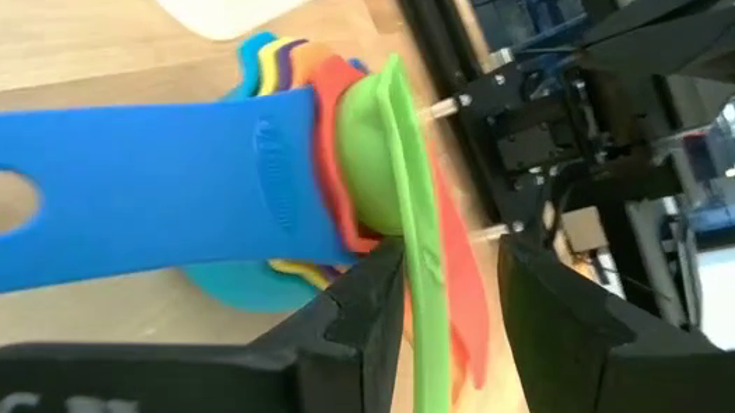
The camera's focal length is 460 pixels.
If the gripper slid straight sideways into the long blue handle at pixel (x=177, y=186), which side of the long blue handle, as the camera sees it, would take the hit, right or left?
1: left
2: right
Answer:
2: right
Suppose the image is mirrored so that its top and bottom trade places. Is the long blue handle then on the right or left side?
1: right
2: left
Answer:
2: left
